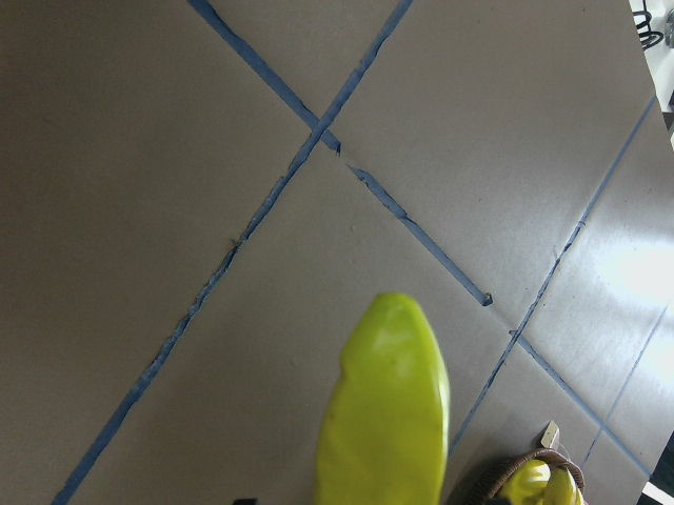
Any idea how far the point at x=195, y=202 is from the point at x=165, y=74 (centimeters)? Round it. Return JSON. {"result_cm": 8}
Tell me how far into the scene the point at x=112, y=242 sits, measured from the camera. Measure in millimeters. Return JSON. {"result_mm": 308}
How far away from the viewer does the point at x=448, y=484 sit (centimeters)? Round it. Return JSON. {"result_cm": 61}
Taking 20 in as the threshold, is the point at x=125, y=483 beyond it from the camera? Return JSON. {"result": false}
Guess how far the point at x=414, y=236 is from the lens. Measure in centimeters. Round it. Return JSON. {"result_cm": 47}
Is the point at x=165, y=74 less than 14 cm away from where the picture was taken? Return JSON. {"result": false}
